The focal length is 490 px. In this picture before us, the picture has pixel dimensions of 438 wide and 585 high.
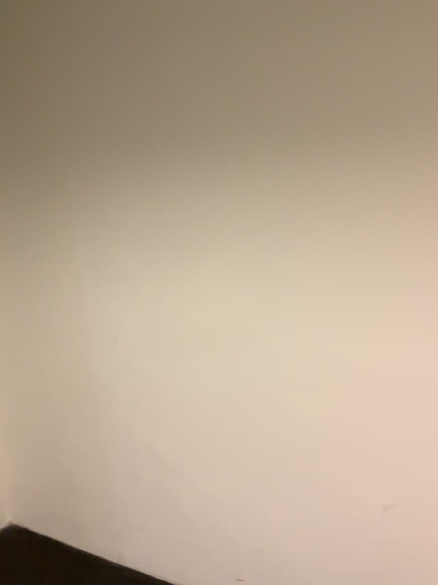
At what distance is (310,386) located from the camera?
4.26 feet

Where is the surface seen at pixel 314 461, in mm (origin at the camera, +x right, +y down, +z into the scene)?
(269, 486, 1354)

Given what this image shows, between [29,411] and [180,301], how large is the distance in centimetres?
86

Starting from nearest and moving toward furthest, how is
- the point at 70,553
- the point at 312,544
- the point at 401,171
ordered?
the point at 401,171 → the point at 312,544 → the point at 70,553

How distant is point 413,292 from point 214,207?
0.53 m

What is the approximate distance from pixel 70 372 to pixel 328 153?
113 cm

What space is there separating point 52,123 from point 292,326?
0.90 m

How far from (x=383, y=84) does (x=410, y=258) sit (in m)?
0.38

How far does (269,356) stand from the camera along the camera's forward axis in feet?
4.35

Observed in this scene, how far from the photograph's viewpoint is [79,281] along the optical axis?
5.06ft

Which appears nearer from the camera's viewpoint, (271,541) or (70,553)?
(271,541)

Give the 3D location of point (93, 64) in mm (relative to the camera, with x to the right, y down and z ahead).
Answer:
(-332, -591, 1301)

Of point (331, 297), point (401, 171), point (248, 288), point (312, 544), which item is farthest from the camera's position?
point (312, 544)

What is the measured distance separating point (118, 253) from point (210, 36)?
64 centimetres

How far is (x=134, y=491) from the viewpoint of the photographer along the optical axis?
1.70 m

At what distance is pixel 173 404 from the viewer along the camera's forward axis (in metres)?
1.52

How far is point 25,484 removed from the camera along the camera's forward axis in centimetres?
196

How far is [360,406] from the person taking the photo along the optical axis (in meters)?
1.25

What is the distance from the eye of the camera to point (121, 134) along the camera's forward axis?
1.32 m

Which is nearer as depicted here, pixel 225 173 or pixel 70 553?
pixel 225 173

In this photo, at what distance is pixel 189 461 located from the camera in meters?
1.56

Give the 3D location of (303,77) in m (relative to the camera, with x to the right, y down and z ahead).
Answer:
(0.19, -0.46, 1.08)

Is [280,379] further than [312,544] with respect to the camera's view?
No
